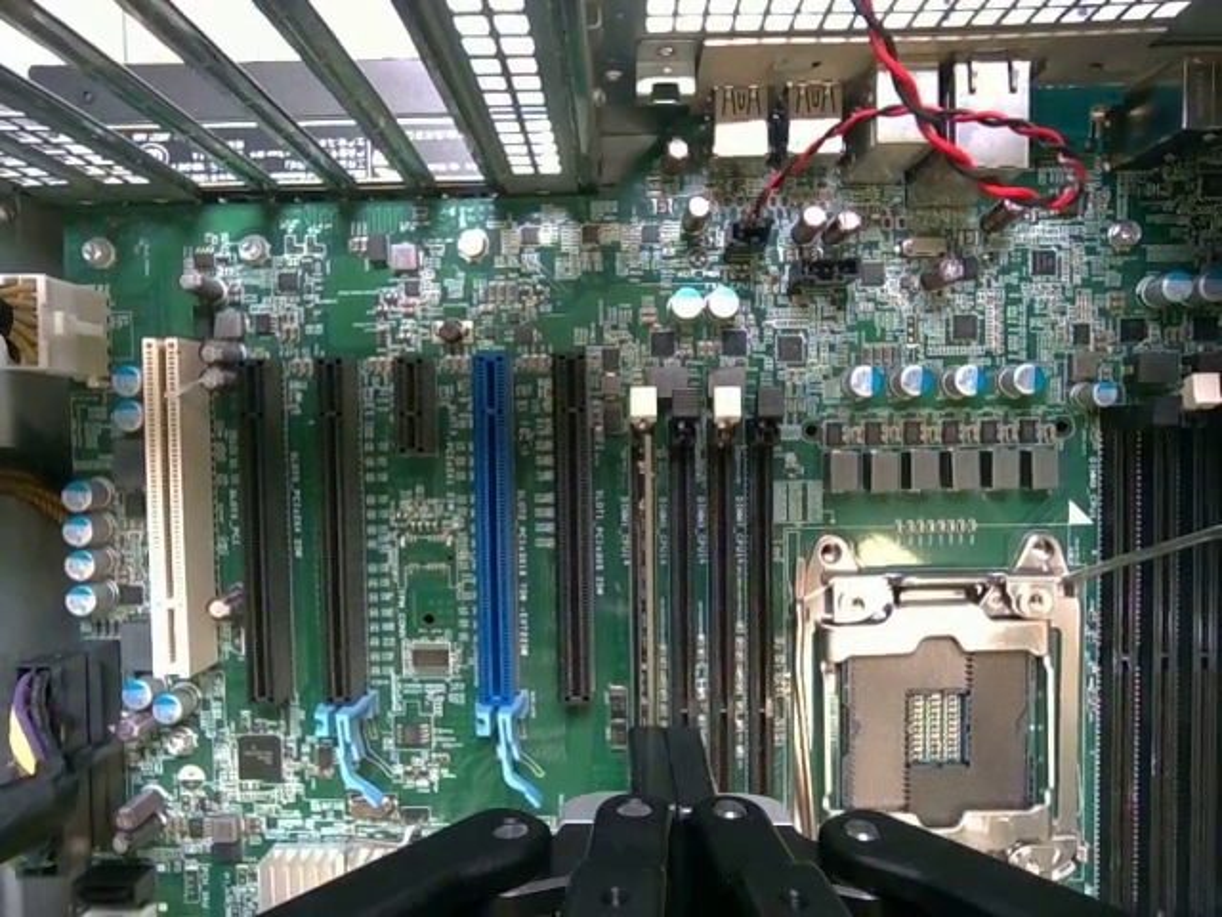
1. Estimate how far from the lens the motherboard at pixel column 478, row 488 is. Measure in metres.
About 0.196 metres from the camera.
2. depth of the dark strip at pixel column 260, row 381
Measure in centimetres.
The dark strip at pixel column 260, row 381 sits about 19.3 centimetres away.
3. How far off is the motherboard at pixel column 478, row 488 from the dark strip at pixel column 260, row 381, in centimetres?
~6.2 centimetres
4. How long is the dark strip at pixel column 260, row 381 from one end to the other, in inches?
3.5 inches.
